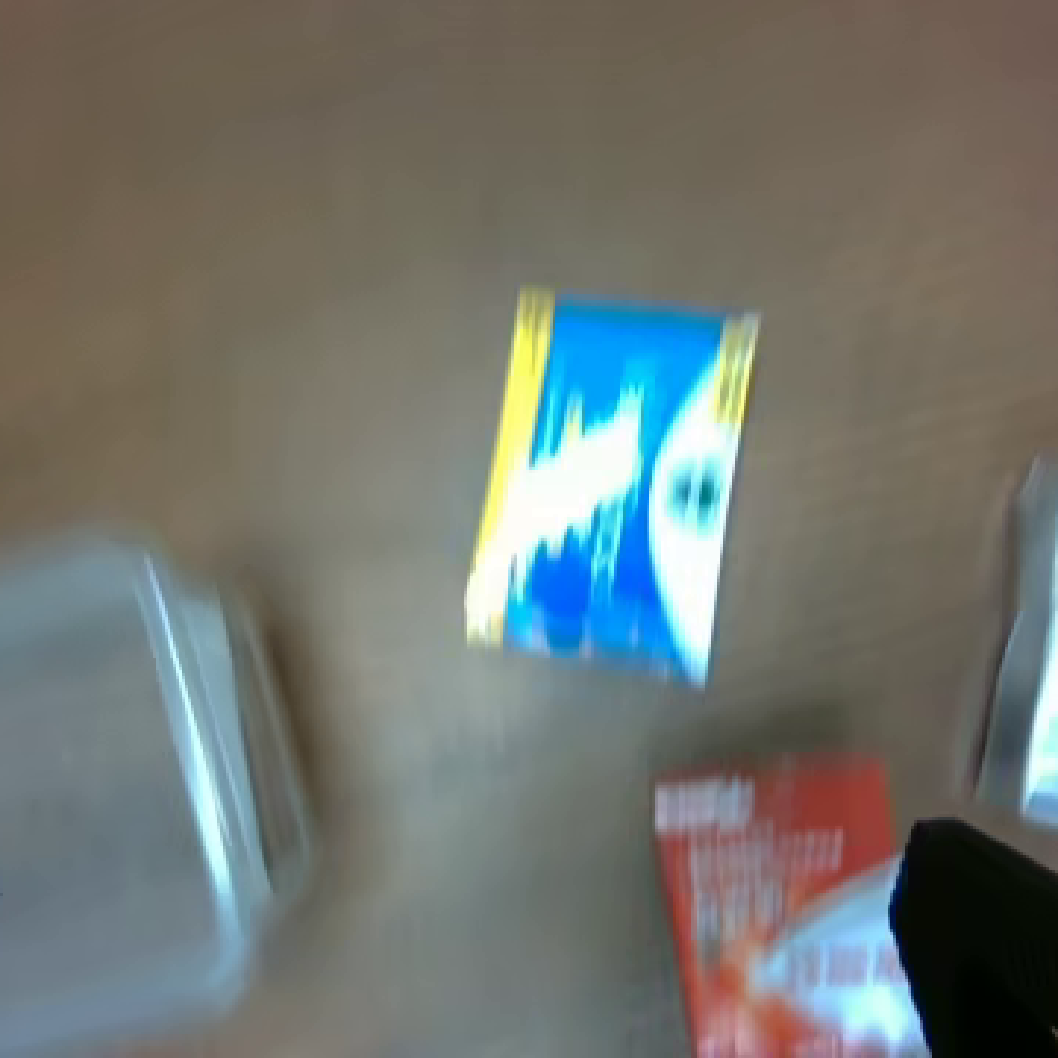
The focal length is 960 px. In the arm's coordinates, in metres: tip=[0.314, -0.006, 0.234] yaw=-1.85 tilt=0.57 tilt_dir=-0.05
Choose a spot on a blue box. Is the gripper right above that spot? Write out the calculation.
Blue box: at (615, 483)
Spot straight below the gripper: (535, 712)
Gap right in the image ~ 0.028 m
Gap up in the image ~ 0.078 m
Image right, in the arm's axes = (cos(yaw), sin(yaw)) = (cos(-1.85), sin(-1.85)) = (-0.276, -0.961)
Image up, in the arm's axes = (-sin(yaw), cos(yaw)) = (0.961, -0.276)
Move = gap right * image right + gap up * image up = 0.028 * (-0.276, -0.961) + 0.078 * (0.961, -0.276) = (0.067, -0.048) m
New position = tip + move = (0.314, -0.006) + (0.067, -0.048) = (0.381, -0.054) m
Distance to move = sqrt(0.067**2 + (-0.048)**2) = 0.082 m
Lined up (within 0.02 m)? 0.082 >= 0.02, so no
